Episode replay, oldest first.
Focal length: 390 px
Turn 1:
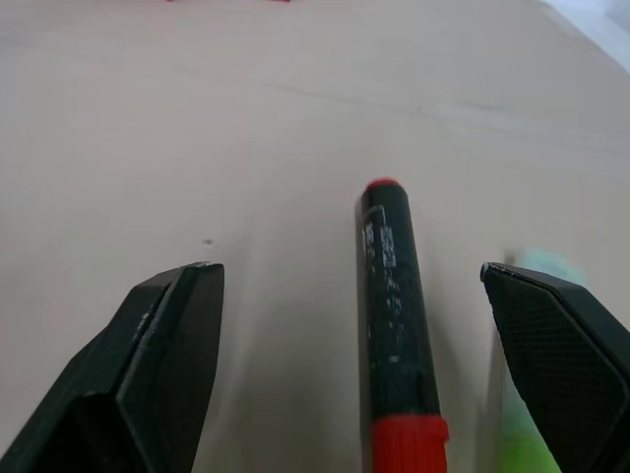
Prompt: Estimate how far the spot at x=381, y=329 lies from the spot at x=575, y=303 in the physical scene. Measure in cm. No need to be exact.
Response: around 5 cm

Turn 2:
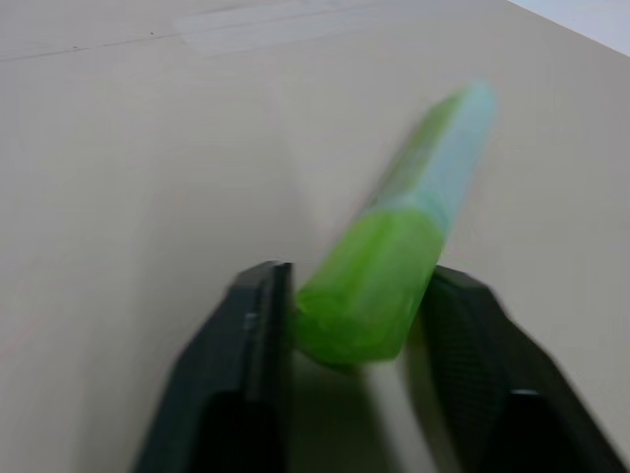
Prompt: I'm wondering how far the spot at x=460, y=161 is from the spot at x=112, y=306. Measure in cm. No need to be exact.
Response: around 11 cm

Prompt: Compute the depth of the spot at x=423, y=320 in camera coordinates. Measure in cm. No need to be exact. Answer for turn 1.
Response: around 12 cm

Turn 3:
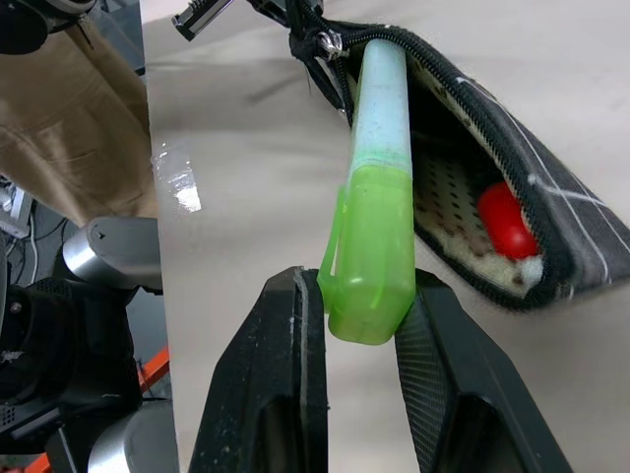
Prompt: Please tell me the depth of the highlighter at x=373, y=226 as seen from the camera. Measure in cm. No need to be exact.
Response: around 8 cm

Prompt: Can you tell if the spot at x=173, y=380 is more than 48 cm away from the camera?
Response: no

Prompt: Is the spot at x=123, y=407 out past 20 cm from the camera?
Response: yes

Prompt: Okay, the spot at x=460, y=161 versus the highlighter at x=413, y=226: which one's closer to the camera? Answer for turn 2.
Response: the highlighter at x=413, y=226

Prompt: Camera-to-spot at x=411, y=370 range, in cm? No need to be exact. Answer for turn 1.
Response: around 11 cm

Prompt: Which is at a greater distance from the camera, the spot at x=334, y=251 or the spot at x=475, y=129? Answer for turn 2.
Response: the spot at x=475, y=129

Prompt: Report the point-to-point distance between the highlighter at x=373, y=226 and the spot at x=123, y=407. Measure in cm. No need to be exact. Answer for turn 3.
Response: around 36 cm

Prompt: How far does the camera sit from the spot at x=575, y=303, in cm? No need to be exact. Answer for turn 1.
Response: around 7 cm

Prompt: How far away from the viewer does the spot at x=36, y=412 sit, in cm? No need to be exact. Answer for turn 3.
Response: around 30 cm

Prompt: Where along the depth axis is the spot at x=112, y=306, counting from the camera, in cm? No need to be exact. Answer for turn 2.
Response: around 10 cm

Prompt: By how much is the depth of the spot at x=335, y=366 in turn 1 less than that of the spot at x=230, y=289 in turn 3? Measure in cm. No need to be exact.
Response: 10 cm

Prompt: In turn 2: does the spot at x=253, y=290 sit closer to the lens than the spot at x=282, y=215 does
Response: yes

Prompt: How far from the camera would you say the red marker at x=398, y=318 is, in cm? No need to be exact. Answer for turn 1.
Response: around 12 cm

